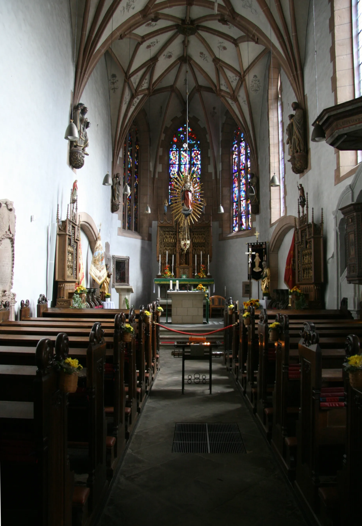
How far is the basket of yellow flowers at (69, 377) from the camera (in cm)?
221.1
